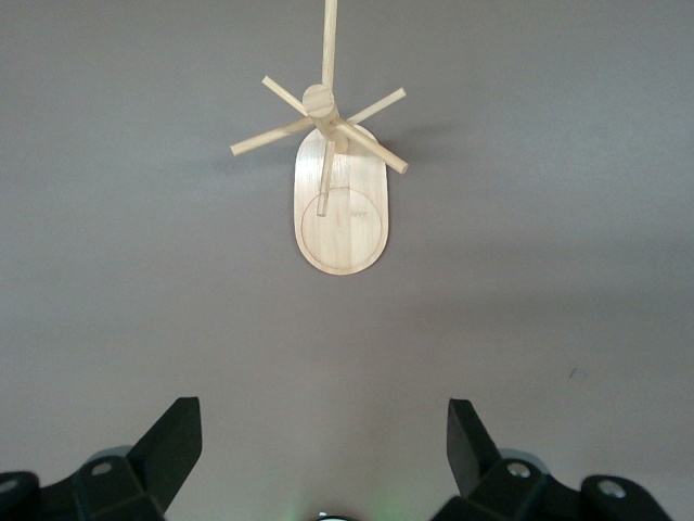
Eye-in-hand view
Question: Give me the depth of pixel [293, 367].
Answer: 66.3 centimeters

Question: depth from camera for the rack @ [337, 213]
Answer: 61.2 centimeters

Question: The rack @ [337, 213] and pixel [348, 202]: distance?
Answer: 2.2 centimeters

